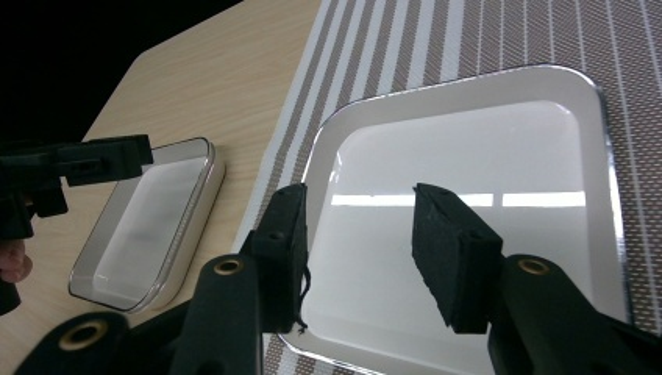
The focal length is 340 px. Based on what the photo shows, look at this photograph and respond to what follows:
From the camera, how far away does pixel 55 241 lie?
44.6 cm

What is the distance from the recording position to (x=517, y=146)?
17.0cm

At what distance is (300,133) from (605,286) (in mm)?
208

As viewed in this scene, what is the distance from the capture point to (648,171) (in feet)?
0.45

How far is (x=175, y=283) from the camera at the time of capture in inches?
9.91

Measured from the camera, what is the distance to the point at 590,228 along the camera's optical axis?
5.32 inches

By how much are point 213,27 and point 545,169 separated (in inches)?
20.12

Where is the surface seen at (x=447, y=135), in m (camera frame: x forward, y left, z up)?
(0.195, -0.067, 0.030)

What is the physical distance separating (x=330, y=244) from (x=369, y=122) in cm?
8.6

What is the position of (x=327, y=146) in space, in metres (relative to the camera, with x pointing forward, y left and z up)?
(0.227, 0.002, 0.027)

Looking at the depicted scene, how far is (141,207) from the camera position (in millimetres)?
350

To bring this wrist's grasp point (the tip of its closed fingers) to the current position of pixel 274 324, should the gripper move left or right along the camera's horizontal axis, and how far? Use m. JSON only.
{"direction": "left", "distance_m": 0.022}

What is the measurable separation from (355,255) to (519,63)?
0.474ft

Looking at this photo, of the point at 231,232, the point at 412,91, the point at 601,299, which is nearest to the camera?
the point at 601,299

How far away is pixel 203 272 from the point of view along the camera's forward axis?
0.224 ft

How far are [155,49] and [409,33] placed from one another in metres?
0.55

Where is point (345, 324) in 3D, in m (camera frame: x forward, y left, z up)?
(0.175, -0.008, -0.071)

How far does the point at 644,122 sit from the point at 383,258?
0.13 meters

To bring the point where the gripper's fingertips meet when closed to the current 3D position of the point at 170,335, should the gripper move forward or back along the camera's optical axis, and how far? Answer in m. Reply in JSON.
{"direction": "back", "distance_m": 0.049}

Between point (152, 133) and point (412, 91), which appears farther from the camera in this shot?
point (152, 133)

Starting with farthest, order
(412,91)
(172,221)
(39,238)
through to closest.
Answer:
(39,238), (172,221), (412,91)

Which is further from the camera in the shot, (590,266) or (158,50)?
(158,50)

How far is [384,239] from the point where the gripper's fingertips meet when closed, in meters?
0.08

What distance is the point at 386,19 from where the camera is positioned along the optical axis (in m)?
0.28

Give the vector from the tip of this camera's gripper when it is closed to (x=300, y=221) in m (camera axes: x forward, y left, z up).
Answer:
(-0.025, 0.016, -0.002)

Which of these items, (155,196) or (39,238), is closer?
(155,196)

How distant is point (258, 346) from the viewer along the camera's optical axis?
0.05 meters
